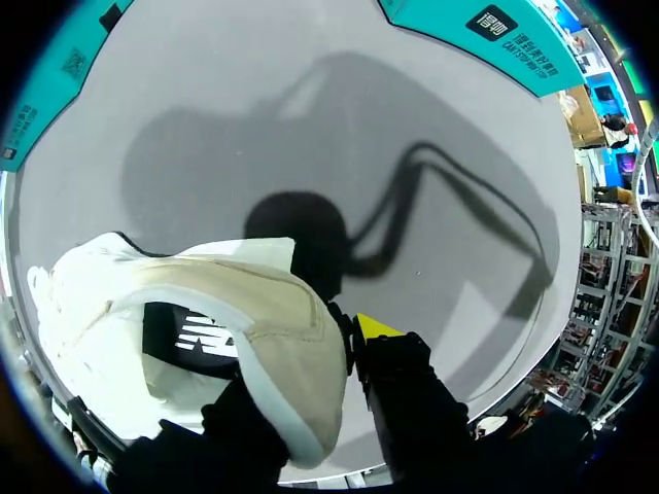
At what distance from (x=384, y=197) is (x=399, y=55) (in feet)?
0.49

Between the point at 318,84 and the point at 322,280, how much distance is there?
5.89 inches

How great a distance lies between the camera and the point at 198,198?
0.13 m

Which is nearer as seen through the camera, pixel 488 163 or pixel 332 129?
pixel 332 129

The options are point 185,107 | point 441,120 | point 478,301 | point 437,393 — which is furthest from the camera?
point 478,301

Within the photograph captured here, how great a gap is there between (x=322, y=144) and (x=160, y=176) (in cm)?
12.6

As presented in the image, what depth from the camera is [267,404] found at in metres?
0.05

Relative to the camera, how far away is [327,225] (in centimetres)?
15.1

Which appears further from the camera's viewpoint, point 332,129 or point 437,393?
point 332,129

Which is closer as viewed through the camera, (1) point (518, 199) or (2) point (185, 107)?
(2) point (185, 107)

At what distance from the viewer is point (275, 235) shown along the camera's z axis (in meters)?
0.14

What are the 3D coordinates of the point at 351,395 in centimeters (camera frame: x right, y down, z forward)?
(1.6, 15.2, 16.8)

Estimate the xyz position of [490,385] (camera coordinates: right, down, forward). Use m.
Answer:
(0.261, 0.249, 0.229)

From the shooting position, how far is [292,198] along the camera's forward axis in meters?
0.14

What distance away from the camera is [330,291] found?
155mm

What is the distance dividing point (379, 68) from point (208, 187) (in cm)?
17.2

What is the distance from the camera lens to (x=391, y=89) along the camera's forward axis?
15.2 centimetres

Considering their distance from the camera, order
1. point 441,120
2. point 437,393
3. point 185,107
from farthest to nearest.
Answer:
point 441,120 > point 185,107 > point 437,393

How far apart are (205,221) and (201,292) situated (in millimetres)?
91

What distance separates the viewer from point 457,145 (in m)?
0.17

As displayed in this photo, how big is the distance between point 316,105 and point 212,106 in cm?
8.0

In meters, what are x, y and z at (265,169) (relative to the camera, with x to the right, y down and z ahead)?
(-0.047, -0.046, 0.138)

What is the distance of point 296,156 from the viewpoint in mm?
142
